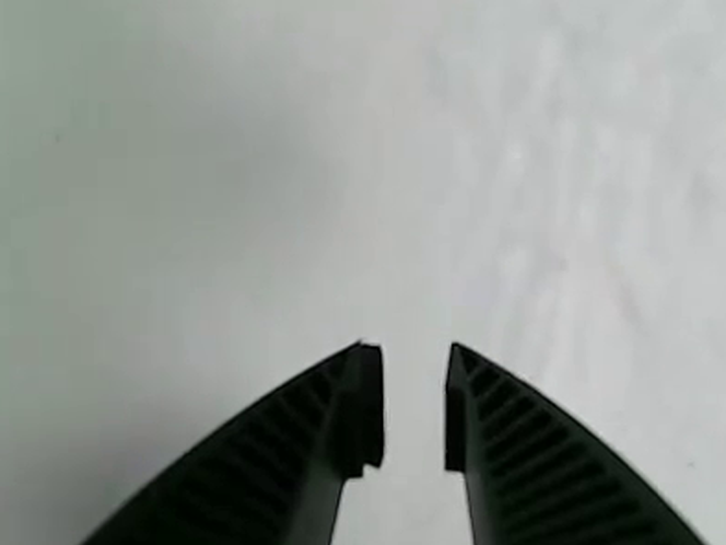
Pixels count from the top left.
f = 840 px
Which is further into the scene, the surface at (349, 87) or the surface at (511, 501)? The surface at (349, 87).
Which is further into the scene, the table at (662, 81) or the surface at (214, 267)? The surface at (214, 267).
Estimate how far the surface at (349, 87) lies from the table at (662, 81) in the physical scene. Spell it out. Seven centimetres.
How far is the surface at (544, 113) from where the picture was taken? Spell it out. Nineteen centimetres.
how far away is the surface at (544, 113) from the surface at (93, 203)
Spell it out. Eleven centimetres.
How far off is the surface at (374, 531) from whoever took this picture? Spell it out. Twenty-one centimetres.
